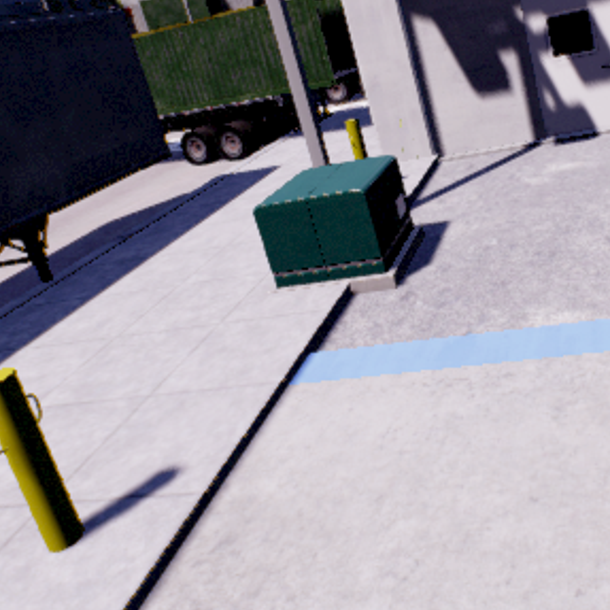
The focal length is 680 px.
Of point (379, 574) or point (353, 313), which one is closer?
point (379, 574)

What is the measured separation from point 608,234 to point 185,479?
472 centimetres

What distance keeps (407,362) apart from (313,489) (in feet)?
4.80

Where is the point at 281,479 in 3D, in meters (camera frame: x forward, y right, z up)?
(5.07, -0.09, -1.12)

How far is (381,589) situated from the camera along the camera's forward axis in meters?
3.91

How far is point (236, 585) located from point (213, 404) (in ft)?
6.38

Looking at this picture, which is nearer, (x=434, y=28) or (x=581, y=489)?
(x=581, y=489)

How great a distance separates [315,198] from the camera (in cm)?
733

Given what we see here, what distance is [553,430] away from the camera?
4465 mm

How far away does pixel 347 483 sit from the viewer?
4.77m

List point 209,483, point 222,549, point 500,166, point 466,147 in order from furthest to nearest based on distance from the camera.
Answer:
point 466,147, point 500,166, point 209,483, point 222,549

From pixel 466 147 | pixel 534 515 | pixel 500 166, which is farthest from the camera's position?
pixel 466 147

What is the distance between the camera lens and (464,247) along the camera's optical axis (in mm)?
7855

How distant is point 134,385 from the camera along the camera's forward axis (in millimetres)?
6928

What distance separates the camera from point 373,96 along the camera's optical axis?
11.7 meters

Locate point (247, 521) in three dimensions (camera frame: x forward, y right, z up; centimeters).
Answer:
(481, -29, -130)

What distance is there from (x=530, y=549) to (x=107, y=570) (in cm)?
249

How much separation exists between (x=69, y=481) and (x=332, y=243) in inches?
126

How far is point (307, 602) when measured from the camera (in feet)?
13.3

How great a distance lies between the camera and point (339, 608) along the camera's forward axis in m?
3.92

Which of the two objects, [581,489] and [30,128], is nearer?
[581,489]

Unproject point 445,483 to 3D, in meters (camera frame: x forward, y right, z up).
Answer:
(4.42, 0.90, -1.08)

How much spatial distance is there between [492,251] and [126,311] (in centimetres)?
440
